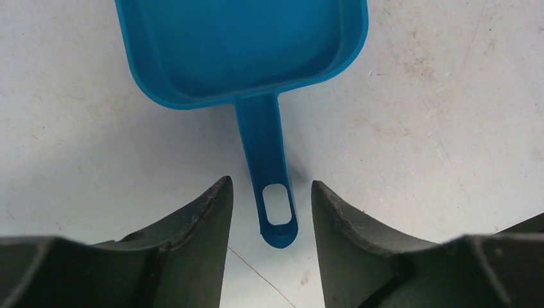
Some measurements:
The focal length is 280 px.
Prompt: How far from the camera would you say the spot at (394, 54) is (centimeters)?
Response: 14.8 cm

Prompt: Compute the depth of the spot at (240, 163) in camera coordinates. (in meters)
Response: 0.159 m

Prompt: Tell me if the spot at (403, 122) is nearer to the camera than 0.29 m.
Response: yes

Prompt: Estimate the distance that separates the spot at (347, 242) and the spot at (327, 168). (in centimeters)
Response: 8.5 cm

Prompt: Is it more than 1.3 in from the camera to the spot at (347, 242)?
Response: yes

